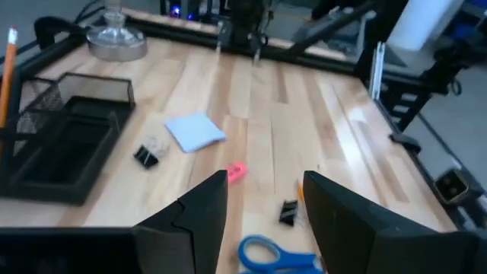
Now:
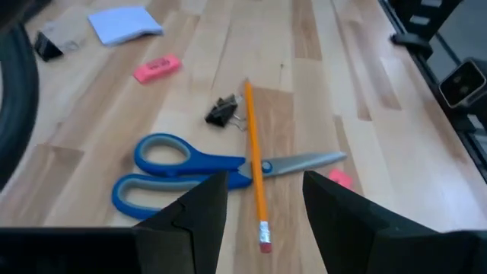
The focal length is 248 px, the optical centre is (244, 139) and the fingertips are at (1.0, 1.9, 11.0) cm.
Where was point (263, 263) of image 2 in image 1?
out of view
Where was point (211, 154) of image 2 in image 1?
[293, 253]
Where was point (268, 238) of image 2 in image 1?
out of view
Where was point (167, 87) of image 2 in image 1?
[243, 192]
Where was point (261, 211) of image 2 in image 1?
out of view
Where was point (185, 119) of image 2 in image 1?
[263, 220]
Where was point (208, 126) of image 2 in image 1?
[280, 225]
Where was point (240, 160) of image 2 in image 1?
[313, 256]
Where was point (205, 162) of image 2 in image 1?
[290, 259]
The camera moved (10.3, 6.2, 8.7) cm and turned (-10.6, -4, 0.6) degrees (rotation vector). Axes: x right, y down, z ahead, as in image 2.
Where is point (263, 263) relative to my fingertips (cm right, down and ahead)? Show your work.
Match in image 1: out of view, so can't triangulate
Depth by eye ≈ 16.5 cm
Right of the camera = (x − centre x) × depth / focal length = (263 − 244) × 16.5 / 248 = 1.3 cm
Down from the camera = (y − centre y) × depth / focal length = (263 − 139) × 16.5 / 248 = 8.2 cm
Offset = (right, down, depth) − fingertips = (1.3, 8.2, 16.5) − (1.0, 1.9, 11.0) = (0.3, 6.3, 5.5) cm
Is that point where the fingertips would close? no
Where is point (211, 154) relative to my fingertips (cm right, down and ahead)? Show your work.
Match in image 1: (293, 253)
Lens distortion: small
With the camera's turn undone = (293, 253) rotated by (10.6, 4, -0.6) degrees = (308, 202)
Shift in x = 308 − 211 = 97 px
Pixels from centre = 308 − 244 = 64 px
Depth = (focal length × move right − pixels from centre × move ahead) / shift = (248 × 10.3 − 64 × 8.7) / 97 = (2554.4 − 556.8) / 97 = 1997.6 / 97 = 20.6 cm
Right of the camera = (x − centre x) × depth / focal length = (211 − 244) × 20.6 / 248 = -2.7 cm
Down from the camera = (y − centre y) × depth / focal length = (154 − 139) × 20.6 / 248 = 1.2 cm
Offset = (right, down, depth) − fingertips = (-2.7, 1.2, 20.6) − (1.0, 1.9, 11.0) = (-3.7, -0.7, 9.6) cm
Is that point where the fingertips would close? no
